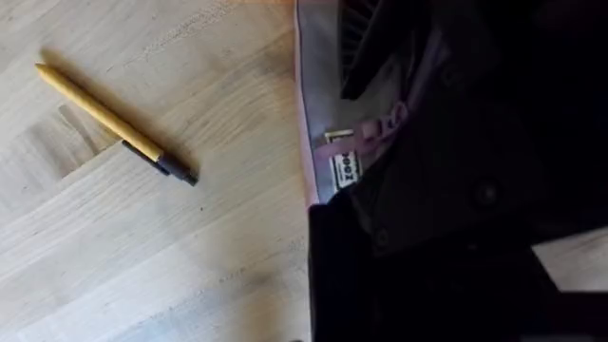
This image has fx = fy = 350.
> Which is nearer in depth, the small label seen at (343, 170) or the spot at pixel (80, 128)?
Should be the small label seen at (343, 170).
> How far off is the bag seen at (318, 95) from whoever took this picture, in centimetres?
I'd estimate 20.1cm.
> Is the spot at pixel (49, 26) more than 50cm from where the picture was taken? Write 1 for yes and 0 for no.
0
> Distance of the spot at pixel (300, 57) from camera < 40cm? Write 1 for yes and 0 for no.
1
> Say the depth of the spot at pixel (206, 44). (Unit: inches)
About 10.1in.
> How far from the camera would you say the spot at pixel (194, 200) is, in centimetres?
I'd say 27.7cm.
